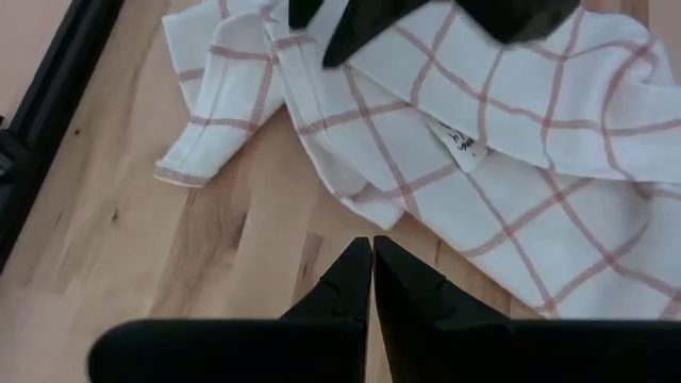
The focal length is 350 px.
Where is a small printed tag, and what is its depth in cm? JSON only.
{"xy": [469, 152], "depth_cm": 25.7}
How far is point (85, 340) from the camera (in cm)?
22.0
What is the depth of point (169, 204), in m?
0.246
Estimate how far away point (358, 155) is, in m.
0.222
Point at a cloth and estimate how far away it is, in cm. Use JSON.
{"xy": [559, 214], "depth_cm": 25.7}
